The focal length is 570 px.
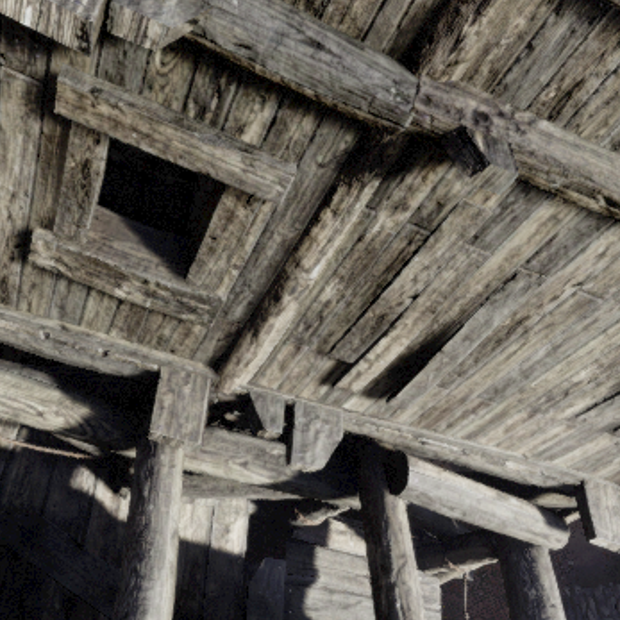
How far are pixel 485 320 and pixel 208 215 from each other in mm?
2106

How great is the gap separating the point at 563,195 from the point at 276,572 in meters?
5.65

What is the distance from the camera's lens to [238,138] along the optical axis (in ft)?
10.9

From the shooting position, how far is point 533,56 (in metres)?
3.11

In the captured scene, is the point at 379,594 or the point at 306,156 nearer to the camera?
the point at 306,156

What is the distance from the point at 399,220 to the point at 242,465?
9.47 ft

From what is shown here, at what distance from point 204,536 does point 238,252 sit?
4576 millimetres

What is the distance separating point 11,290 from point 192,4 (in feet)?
8.27

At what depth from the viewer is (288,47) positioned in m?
2.85

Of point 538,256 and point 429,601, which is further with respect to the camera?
point 429,601

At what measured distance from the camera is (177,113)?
318cm

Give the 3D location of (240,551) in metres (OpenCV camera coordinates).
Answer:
(-0.92, 3.14, 7.05)

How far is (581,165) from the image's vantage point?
11.1ft

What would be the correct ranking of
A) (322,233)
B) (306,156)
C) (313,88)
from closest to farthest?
(313,88), (306,156), (322,233)

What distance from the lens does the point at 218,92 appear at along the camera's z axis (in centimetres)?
314

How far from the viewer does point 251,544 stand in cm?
854

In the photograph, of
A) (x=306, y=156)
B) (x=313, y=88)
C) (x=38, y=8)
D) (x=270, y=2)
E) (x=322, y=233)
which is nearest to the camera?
(x=38, y=8)

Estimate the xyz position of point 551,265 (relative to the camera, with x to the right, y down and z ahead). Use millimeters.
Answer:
(1513, -255, 4013)

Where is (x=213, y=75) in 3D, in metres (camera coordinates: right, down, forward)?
(-0.52, -1.19, 3.08)

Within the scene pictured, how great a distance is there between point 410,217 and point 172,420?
2.34m

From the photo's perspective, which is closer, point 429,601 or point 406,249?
point 406,249

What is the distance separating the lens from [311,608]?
724 cm

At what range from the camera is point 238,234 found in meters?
3.74
